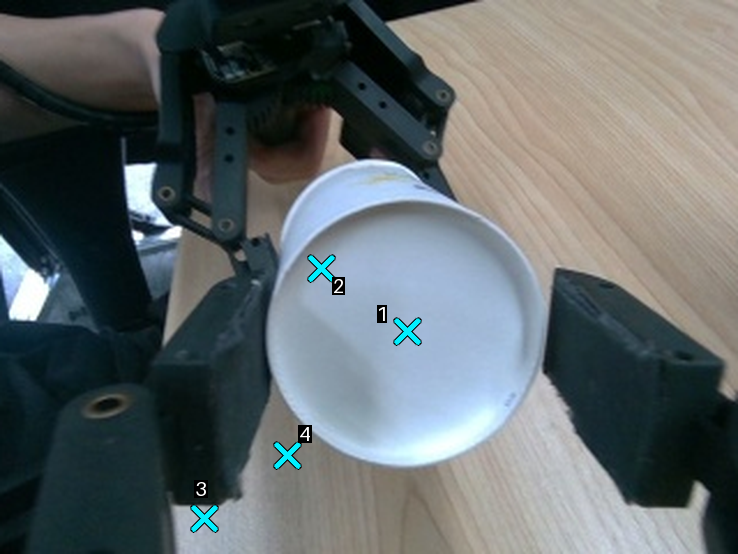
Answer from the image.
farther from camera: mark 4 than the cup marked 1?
yep
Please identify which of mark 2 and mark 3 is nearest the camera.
mark 2
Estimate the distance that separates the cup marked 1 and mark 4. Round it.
about 12 centimetres
